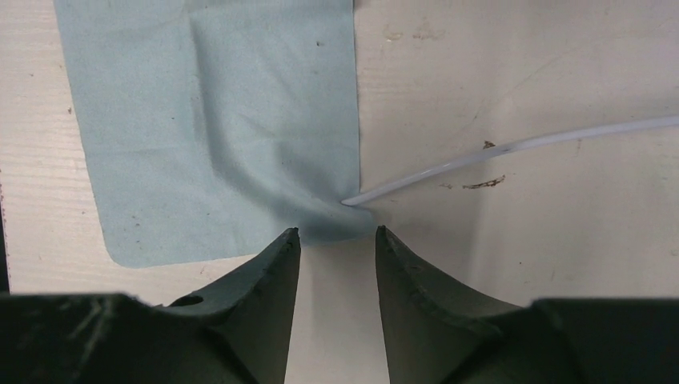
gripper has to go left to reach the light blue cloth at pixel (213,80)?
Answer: yep
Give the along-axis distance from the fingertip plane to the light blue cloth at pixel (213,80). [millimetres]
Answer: about 53 millimetres
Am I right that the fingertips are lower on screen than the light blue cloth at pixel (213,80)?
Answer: yep
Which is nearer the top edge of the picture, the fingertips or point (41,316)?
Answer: the fingertips
